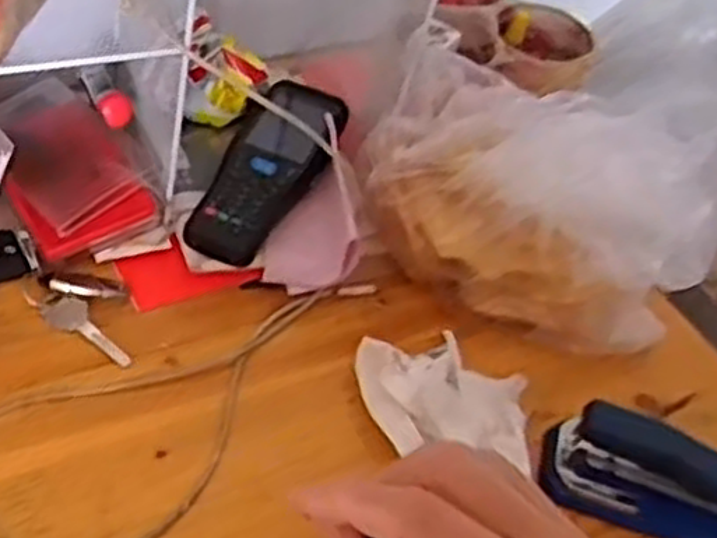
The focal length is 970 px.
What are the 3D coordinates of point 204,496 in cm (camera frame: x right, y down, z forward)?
(-8.7, 12.8, 54.0)

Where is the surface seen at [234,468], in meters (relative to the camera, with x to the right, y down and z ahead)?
(-0.073, 0.116, 0.558)

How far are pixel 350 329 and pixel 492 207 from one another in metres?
0.120

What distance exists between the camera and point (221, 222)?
0.633 m

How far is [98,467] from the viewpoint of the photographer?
0.532 meters

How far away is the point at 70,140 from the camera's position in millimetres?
680

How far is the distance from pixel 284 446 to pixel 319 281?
11.8 centimetres

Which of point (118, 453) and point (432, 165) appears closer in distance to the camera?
point (118, 453)

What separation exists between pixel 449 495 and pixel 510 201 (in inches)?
14.62

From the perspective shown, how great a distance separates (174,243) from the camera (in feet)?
2.127

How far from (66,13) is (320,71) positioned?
0.671 feet

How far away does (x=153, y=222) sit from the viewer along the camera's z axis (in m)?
0.648

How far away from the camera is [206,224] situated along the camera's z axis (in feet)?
2.074

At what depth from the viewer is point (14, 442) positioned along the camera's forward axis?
1.726 ft

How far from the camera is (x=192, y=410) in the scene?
574 mm

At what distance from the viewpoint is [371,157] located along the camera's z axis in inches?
25.41

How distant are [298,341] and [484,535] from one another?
35.1 cm

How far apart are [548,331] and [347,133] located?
0.202 metres

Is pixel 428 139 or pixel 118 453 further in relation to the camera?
pixel 428 139

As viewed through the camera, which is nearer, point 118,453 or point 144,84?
point 118,453

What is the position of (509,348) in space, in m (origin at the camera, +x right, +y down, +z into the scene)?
(0.092, 0.052, 0.669)
